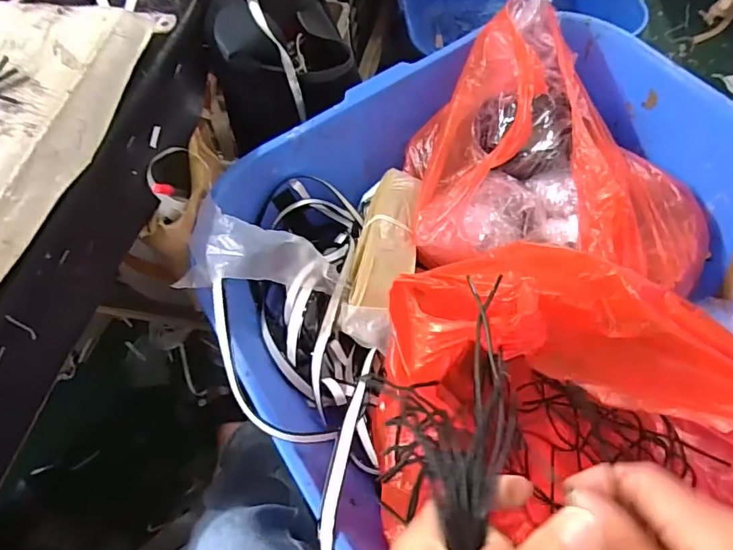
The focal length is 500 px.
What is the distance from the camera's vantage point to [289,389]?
1.381ft

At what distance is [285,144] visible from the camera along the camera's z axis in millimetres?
489

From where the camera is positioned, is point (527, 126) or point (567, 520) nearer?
point (567, 520)

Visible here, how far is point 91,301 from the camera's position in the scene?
37.8 centimetres

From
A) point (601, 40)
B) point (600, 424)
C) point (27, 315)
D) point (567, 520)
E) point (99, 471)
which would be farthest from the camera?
point (99, 471)

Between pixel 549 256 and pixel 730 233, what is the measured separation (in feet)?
0.781

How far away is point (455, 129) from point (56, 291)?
1.208 ft

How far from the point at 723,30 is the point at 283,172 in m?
1.486

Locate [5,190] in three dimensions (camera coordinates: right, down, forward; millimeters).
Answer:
(-225, -52, 326)

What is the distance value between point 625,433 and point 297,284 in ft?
1.131

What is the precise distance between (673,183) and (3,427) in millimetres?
607

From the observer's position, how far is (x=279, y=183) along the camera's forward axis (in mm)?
500

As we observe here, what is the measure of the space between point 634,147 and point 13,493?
1.133 m

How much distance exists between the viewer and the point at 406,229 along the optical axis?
487 millimetres

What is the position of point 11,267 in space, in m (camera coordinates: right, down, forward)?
(-0.215, -0.005, 0.317)

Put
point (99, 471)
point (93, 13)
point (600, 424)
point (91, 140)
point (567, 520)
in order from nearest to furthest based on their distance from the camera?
point (567, 520), point (91, 140), point (93, 13), point (600, 424), point (99, 471)

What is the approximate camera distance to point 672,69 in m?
0.508

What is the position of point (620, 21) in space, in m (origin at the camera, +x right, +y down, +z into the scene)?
(0.681, -0.678, 1.318)

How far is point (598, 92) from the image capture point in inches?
22.20

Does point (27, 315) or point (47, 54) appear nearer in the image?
point (27, 315)

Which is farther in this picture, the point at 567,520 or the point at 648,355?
the point at 648,355

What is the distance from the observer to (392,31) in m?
1.336

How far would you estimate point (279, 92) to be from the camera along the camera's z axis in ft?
1.818
